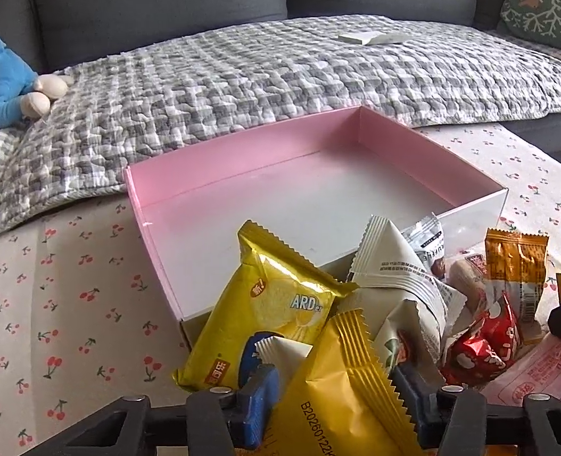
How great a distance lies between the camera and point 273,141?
0.386 m

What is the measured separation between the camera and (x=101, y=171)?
0.370m

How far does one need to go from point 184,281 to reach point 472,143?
1.205ft

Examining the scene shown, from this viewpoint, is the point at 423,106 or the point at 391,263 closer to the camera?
the point at 391,263

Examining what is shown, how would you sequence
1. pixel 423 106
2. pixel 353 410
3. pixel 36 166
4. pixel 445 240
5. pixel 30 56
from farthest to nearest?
pixel 30 56, pixel 423 106, pixel 36 166, pixel 445 240, pixel 353 410

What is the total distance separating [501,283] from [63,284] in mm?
319

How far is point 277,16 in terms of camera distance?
0.844m

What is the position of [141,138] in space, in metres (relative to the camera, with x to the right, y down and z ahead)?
(-0.146, -0.095, 0.392)

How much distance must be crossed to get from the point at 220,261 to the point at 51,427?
0.549ft

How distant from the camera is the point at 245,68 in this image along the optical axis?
0.479 m

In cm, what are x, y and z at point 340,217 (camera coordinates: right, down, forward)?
(4.9, -0.9, 32.3)

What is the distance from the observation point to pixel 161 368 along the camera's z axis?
8.87 inches

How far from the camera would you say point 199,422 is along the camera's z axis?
0.261ft

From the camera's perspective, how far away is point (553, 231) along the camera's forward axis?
0.299 meters

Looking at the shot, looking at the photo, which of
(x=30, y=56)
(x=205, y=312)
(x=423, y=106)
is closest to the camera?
(x=205, y=312)

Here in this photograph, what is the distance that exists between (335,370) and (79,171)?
0.344 metres

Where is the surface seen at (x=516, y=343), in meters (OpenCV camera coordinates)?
(0.126, 0.060, 0.180)

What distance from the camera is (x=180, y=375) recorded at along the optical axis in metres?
0.173

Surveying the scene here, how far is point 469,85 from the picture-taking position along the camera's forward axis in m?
0.479

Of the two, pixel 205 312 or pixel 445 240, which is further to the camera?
pixel 445 240

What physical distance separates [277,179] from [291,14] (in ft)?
2.279

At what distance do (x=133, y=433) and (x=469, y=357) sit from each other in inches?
6.44

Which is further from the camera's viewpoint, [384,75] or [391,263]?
[384,75]
